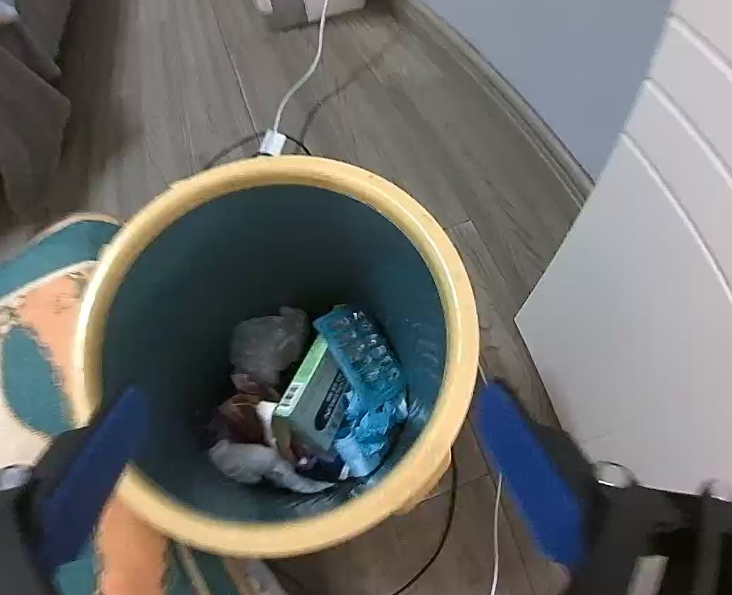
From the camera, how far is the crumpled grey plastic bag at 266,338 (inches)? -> approximately 16.8 in
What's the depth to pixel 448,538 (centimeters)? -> approximately 41.7 cm
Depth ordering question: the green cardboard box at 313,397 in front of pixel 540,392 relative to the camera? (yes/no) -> yes
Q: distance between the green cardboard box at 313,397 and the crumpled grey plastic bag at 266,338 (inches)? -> approximately 3.5 in
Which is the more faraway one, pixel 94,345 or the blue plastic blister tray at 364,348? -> the blue plastic blister tray at 364,348
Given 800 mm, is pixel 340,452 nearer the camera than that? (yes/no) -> yes
